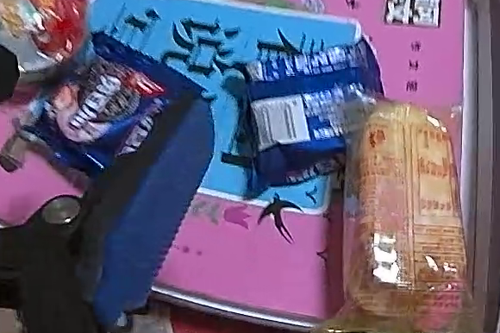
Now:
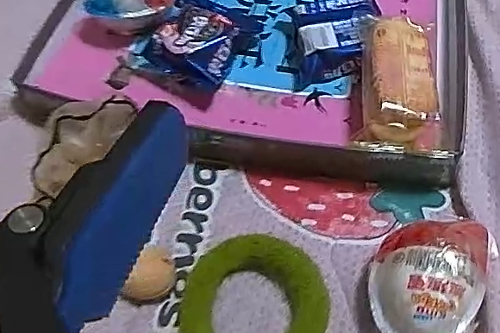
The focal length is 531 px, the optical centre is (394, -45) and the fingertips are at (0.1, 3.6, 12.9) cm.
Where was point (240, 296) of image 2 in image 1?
out of view
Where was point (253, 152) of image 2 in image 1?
[176, 308]
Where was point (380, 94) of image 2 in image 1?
[373, 250]
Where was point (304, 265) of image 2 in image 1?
out of view
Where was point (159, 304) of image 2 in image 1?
out of view
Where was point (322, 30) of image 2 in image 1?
[287, 110]
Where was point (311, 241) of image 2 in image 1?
out of view
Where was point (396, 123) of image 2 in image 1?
[395, 302]
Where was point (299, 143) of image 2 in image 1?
[250, 306]
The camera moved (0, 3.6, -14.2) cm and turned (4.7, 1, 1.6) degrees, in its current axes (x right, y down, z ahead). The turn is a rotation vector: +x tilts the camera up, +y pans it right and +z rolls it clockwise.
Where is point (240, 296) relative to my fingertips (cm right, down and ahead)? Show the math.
Match in image 1: out of view, so can't triangulate
Depth ≈ 22.2 cm
Right of the camera ≈ -7.9 cm
Down from the camera ≈ 17.4 cm
Offset = (right, down, depth) - fingertips = (-7.9, 17.4, 22.2) - (0.1, 3.6, 12.9) = (-8.0, 13.8, 9.3) cm
Between the fingers? no
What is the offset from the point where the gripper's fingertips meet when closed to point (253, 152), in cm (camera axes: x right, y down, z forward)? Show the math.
Match in image 1: (176, 308)
Lens distortion: too large to triangulate
Depth ≈ 28.8 cm
Right of the camera ≈ -8.3 cm
Down from the camera ≈ 11.5 cm
Offset = (right, down, depth) - fingertips = (-8.3, 11.5, 28.8) - (0.1, 3.6, 12.9) = (-8.4, 7.9, 15.9) cm
Between the fingers? no
